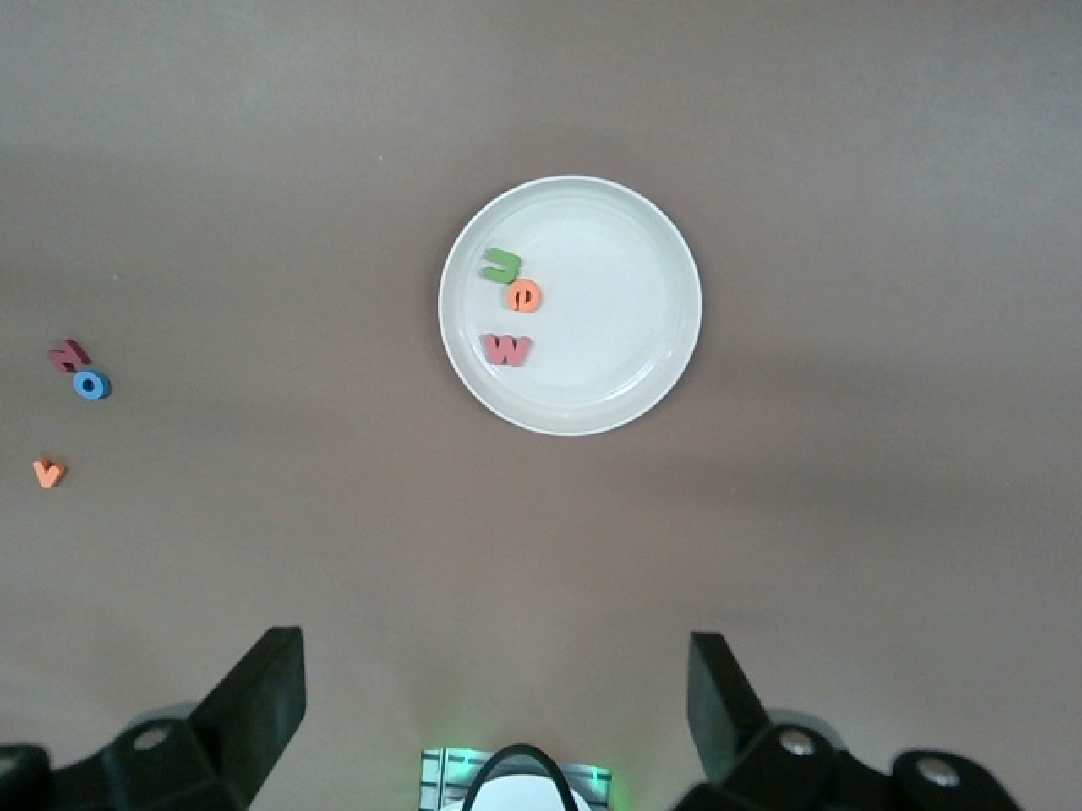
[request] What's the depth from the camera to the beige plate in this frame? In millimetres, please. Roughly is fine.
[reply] 527
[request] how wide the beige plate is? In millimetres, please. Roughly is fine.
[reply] 200
